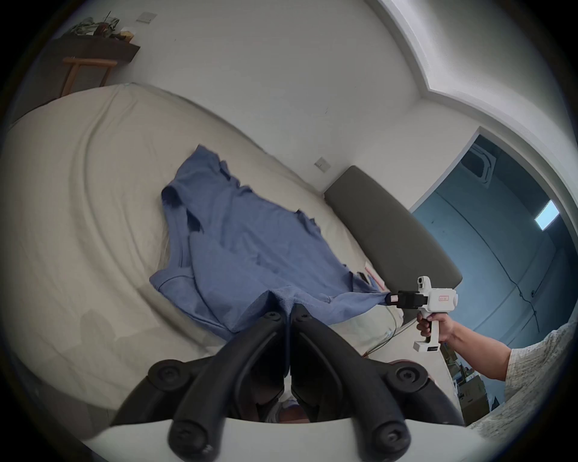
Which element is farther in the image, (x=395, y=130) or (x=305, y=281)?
(x=395, y=130)

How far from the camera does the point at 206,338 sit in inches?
6.63

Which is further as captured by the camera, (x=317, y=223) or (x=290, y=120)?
(x=290, y=120)

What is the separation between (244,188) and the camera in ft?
1.713

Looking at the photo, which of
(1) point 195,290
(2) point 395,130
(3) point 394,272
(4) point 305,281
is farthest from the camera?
(2) point 395,130

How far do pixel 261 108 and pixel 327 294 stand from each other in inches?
53.27

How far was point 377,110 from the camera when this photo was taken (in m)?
1.300

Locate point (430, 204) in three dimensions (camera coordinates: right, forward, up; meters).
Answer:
(4.643, 4.346, 0.875)

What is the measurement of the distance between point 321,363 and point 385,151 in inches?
76.43

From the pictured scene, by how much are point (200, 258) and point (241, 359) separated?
0.719 ft

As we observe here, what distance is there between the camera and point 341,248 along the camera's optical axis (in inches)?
35.54

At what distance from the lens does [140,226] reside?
0.651 feet

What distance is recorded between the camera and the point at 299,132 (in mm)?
1334

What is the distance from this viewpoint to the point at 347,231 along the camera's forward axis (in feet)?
4.485

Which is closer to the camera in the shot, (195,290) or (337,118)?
(195,290)

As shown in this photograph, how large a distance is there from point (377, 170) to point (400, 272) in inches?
40.10

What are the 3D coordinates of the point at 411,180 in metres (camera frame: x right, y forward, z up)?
(1.066, 1.203, 0.441)

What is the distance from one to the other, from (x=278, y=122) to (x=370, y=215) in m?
1.086

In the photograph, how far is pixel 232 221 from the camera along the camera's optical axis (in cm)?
38.6

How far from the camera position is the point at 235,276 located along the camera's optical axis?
10.22 inches

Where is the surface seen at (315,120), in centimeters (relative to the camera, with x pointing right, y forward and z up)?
(23.6, 128.4, 96.9)

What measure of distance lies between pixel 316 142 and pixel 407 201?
96.1 cm

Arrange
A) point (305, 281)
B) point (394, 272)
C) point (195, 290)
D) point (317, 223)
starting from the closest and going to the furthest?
point (195, 290), point (305, 281), point (317, 223), point (394, 272)
